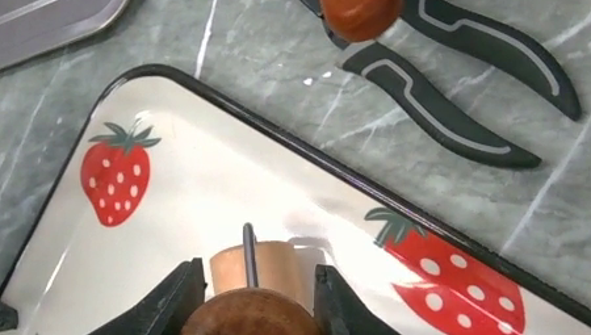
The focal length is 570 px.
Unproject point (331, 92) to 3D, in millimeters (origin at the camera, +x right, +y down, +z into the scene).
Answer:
(18, -37, 291)

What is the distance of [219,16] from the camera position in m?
0.328

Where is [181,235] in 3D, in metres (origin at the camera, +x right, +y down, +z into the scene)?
(-0.062, 0.037, 0.308)

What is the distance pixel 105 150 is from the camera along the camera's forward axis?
335 millimetres

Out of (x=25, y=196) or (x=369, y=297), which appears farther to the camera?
(x=25, y=196)

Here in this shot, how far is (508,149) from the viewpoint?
0.240 meters

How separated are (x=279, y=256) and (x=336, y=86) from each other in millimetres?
94

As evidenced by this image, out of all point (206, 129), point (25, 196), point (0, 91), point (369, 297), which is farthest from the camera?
point (0, 91)

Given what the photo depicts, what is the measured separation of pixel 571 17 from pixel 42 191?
313mm

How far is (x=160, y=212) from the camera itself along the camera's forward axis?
0.316 metres

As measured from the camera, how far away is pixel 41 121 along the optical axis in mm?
373

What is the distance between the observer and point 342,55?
282 mm

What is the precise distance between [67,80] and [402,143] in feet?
0.741

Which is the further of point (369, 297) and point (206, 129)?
point (206, 129)

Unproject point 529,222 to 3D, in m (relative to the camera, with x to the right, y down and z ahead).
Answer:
(0.099, 0.024, 0.242)

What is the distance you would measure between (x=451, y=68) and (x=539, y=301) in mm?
110

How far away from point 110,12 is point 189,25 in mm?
54

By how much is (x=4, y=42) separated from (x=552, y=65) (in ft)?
1.155

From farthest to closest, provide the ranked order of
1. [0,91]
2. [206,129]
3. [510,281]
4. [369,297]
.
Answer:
[0,91] > [206,129] > [369,297] > [510,281]

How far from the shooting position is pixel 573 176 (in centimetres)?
23.9

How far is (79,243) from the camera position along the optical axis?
0.336 meters

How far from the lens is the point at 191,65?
0.330 metres

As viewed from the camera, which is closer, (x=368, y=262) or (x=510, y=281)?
(x=510, y=281)
